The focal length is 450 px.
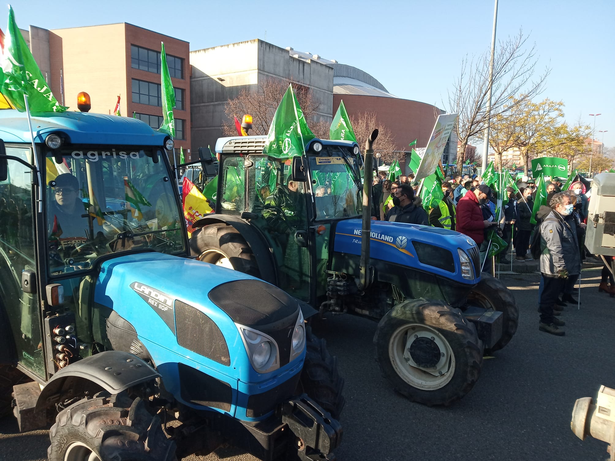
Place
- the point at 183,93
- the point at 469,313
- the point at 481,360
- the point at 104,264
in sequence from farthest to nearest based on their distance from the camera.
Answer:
the point at 183,93 > the point at 469,313 > the point at 481,360 > the point at 104,264

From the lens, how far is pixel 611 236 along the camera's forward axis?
4.13 metres

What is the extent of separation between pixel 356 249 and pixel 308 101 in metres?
24.8

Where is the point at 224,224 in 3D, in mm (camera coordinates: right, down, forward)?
(-1058, -80, 5730)

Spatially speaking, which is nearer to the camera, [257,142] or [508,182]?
[257,142]

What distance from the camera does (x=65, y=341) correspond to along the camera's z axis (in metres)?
3.00

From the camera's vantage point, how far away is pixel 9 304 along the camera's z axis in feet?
11.2

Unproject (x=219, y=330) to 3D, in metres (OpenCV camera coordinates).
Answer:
(-0.50, 0.57, 2.54)

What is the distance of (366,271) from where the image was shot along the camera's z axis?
476 centimetres

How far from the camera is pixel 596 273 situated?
1052 centimetres

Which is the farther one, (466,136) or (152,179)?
(466,136)

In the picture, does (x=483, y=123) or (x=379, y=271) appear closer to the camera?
(x=379, y=271)

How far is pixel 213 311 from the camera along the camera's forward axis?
258 centimetres

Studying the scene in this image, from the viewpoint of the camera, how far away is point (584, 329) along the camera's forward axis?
263 inches

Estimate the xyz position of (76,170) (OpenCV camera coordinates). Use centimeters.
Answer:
(-161, -42, 312)

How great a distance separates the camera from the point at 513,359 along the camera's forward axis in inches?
216

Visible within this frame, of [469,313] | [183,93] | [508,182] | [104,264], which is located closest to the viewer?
[104,264]

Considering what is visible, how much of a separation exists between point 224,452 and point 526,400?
3.08 meters

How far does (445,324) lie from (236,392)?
239 centimetres

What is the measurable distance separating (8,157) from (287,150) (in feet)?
8.89

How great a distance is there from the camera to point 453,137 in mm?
70812

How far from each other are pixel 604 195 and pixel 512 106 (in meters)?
12.2

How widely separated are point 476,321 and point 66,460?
12.3ft
